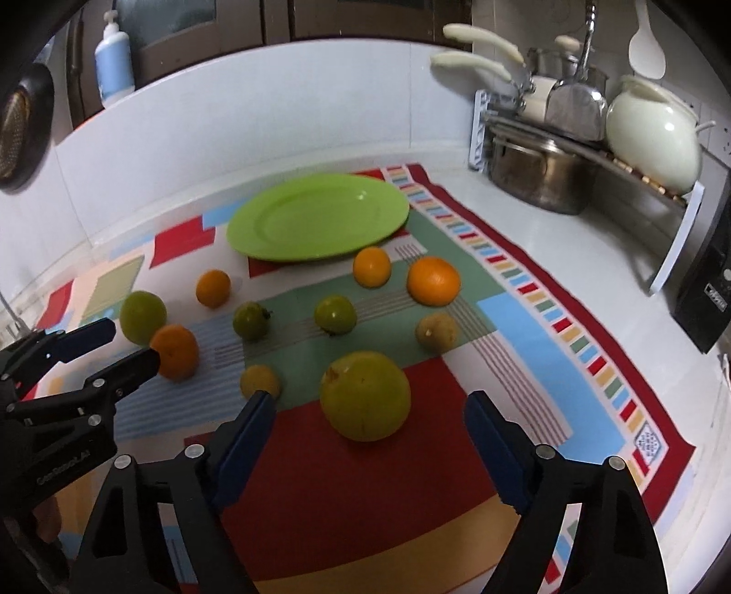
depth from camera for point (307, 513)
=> 0.121m
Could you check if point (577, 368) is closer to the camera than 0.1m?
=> no
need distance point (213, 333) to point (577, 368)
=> 0.297m
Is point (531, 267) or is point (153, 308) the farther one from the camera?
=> point (531, 267)
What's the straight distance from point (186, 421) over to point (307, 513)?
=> 0.106m
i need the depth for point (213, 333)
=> 0.211m
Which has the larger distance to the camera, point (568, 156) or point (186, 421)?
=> point (568, 156)
